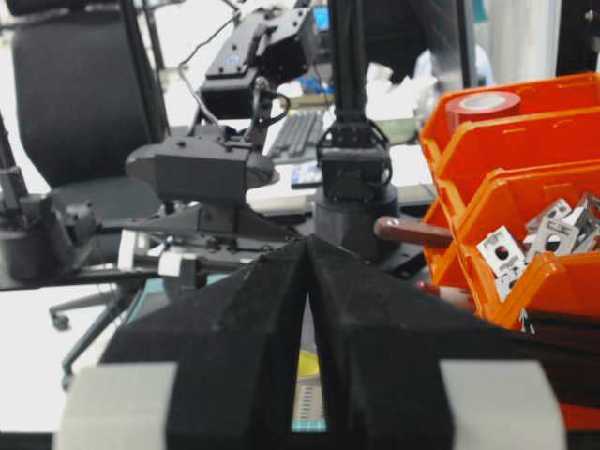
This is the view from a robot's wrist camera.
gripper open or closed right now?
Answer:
The gripper looks closed, with its two dark fingers meeting in the middle.
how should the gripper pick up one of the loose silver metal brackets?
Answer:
Pinch it by its flat faces and lift straight up so it doesn't snag on the others.
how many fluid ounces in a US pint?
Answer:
16 fluid ounces
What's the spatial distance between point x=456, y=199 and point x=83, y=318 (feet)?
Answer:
5.8ft
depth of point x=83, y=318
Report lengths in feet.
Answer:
6.5ft
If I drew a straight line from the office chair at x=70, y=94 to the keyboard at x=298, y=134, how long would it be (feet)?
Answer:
2.6ft
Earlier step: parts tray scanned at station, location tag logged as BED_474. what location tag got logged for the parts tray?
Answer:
The logged location tag was BED_474.
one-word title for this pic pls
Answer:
Workshop
